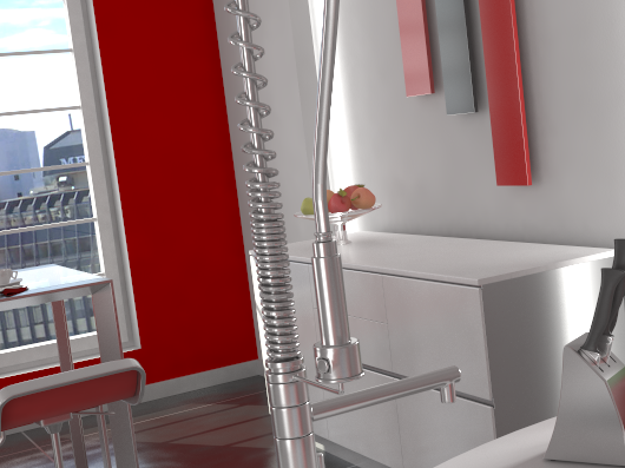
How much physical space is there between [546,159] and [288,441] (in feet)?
10.1

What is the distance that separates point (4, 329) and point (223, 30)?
203 cm

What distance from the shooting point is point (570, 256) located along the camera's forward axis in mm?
3530

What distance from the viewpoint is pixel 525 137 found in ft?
13.0

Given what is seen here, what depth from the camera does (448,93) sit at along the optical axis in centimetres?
435

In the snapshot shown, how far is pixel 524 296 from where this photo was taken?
3.37 m

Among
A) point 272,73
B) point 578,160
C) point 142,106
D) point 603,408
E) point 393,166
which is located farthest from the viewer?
point 142,106

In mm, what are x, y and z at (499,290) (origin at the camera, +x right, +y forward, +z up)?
(601, 3328, -182)

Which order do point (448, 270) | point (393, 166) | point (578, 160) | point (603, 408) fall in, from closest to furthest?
point (603, 408) → point (448, 270) → point (578, 160) → point (393, 166)

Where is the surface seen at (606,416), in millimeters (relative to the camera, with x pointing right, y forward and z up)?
(424, 1483, -264)

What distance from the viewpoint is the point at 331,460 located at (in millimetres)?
4466

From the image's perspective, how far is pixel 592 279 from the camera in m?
3.51

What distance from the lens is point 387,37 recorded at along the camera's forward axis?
4821mm

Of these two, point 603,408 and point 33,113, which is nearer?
point 603,408

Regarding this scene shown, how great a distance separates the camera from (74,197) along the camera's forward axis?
583 cm

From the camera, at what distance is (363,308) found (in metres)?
3.99

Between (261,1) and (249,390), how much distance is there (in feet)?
6.96

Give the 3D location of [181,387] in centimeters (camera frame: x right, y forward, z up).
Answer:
(-74, 600, -87)

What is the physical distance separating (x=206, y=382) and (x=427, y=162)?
2.14 meters

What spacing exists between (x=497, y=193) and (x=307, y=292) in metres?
0.89

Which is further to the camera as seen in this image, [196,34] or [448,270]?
[196,34]

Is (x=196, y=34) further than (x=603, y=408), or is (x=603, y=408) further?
(x=196, y=34)

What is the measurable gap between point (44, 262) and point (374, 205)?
80.7 inches
